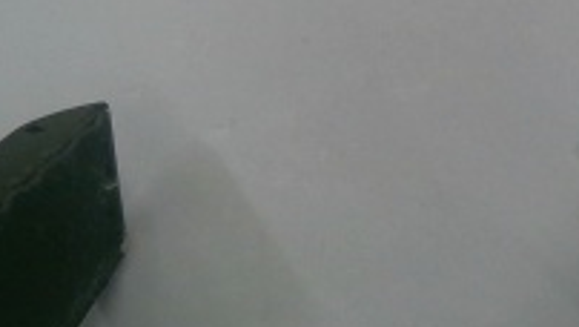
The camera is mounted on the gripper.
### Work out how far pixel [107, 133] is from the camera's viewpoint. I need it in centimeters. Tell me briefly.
Pixel [107, 133] appears at a camera distance of 8.3 centimeters.

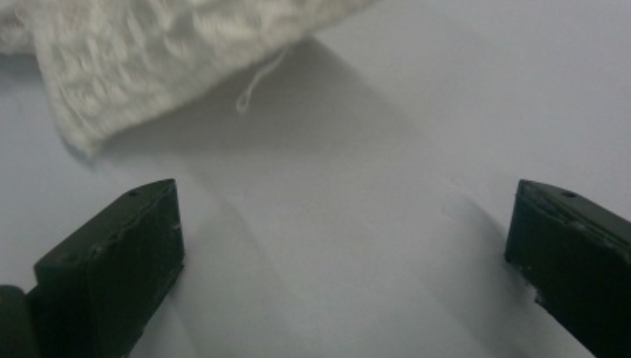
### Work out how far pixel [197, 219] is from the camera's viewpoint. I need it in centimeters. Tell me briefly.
Pixel [197, 219] appears at a camera distance of 10.3 centimeters.

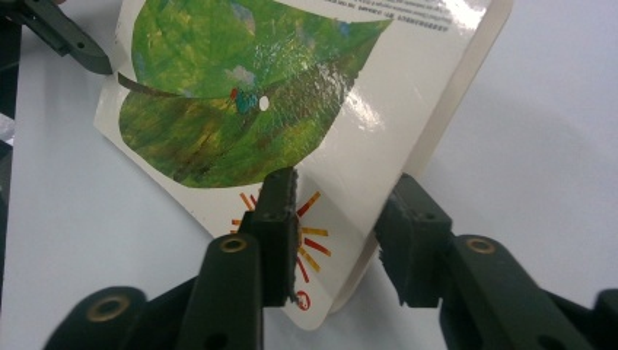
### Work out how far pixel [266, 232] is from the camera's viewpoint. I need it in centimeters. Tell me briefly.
Pixel [266, 232] appears at a camera distance of 7.2 centimeters.

